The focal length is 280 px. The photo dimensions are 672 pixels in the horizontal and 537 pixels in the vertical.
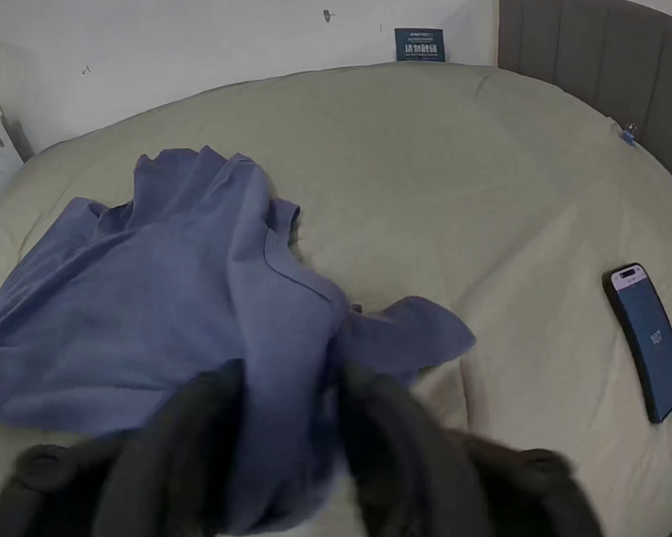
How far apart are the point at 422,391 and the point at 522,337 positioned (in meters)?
0.085

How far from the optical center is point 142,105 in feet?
2.597

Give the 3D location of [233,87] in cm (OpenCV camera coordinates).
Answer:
(-31.0, -56.9, 72.2)

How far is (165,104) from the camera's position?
0.750 meters

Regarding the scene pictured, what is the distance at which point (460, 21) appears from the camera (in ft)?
2.176

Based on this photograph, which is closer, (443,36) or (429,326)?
(429,326)

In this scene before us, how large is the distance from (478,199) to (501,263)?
8.1cm

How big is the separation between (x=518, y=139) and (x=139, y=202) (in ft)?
1.672

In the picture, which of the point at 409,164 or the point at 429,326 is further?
the point at 409,164

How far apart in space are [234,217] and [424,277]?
168mm

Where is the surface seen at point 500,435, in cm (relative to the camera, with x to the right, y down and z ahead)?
(10.3, 10.3, 13.7)

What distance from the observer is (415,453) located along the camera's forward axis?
59mm

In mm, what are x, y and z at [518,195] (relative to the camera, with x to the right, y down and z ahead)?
(196, -70, 255)

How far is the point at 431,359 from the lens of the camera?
15.5 cm

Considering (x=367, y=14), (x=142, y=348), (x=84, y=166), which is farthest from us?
(x=367, y=14)

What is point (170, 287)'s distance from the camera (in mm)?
196

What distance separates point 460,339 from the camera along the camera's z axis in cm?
16.3

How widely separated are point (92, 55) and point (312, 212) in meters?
1.213

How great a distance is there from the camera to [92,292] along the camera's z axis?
19.5 centimetres

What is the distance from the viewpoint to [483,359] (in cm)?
16.8

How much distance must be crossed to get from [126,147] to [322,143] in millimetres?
490

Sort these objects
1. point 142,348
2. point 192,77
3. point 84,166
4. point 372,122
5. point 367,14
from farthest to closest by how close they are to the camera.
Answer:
point 192,77 > point 367,14 > point 84,166 > point 372,122 > point 142,348

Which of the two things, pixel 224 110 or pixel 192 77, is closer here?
pixel 224 110
